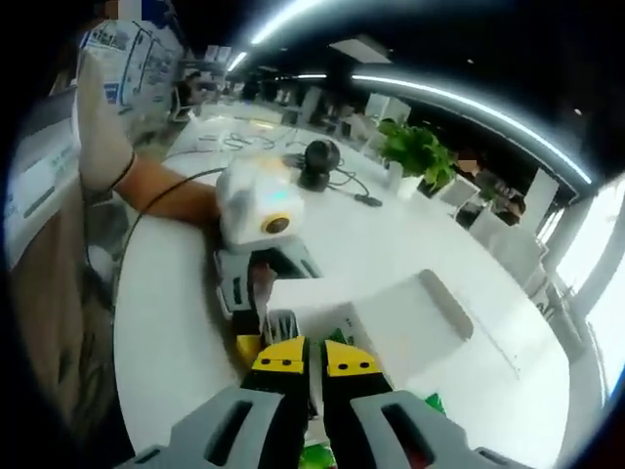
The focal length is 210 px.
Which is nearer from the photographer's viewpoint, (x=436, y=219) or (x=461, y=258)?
(x=461, y=258)

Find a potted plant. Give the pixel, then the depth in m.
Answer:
[420,152], 0.641 m

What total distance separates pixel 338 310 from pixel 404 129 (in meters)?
0.726

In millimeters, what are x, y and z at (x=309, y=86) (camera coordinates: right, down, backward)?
(-326, -3633, -3836)

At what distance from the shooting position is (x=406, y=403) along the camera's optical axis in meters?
0.049

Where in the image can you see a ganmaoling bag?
[317, 452]

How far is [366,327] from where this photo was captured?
0.157m

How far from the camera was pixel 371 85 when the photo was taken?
3617 mm

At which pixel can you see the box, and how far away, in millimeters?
(322, 293), 165 millimeters

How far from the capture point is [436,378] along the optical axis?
204 millimetres

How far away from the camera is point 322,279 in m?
0.167

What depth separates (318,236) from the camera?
37.7 centimetres

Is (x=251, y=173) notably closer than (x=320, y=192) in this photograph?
Yes

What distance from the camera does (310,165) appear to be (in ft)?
1.649

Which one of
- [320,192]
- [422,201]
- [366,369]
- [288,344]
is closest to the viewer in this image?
[366,369]

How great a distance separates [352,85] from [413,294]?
5104 mm

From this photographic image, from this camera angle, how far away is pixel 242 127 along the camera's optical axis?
3.135ft

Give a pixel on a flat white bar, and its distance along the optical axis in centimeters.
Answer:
(444, 303), 15.5 centimeters

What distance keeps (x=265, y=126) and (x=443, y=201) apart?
4.986ft

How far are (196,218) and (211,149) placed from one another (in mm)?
378

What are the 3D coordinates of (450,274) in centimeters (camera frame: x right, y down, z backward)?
(32.1, 8.2, -44.4)
